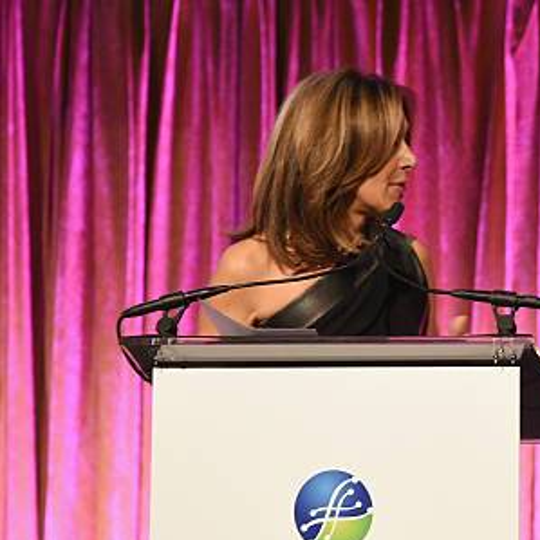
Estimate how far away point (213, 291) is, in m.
3.564
